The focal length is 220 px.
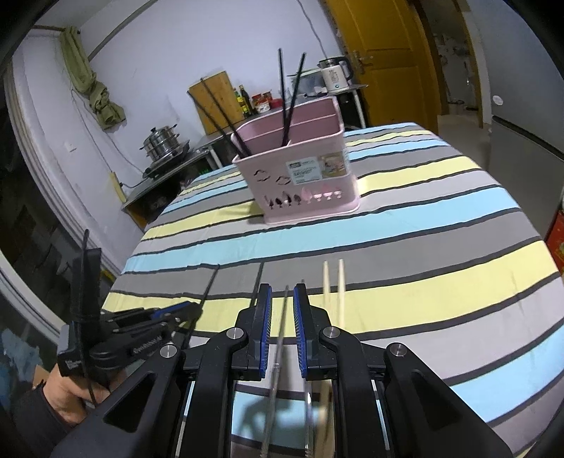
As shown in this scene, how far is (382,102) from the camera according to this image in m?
1.269

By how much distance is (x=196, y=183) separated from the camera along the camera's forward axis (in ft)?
2.168

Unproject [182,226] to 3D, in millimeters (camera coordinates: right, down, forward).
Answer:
(-211, -22, 433)

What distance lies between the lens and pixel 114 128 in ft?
3.994

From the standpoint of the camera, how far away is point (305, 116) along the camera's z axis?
0.282 meters

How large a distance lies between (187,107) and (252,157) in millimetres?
1564

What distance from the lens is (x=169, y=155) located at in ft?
3.856

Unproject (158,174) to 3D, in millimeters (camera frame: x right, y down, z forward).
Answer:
(-786, -402, 1203)

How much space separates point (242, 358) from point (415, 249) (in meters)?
0.198

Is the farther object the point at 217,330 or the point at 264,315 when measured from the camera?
the point at 217,330

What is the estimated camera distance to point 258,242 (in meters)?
0.294

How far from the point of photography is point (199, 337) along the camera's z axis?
214 millimetres

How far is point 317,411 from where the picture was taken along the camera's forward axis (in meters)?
0.124

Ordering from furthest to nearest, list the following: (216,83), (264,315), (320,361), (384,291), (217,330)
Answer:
(216,83) → (217,330) → (384,291) → (264,315) → (320,361)

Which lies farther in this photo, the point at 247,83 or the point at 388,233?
the point at 247,83

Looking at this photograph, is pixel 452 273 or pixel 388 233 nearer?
pixel 452 273

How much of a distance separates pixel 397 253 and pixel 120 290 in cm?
48.2

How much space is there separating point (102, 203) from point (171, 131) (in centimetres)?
66.1

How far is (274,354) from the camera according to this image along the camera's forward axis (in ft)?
0.571

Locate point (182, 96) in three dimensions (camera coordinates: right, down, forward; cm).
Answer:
(-75.0, -107.3, 127.8)

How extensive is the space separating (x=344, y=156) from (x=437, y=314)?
7.60 inches

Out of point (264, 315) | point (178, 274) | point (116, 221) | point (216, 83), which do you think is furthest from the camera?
point (216, 83)

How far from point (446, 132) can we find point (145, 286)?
282.2cm
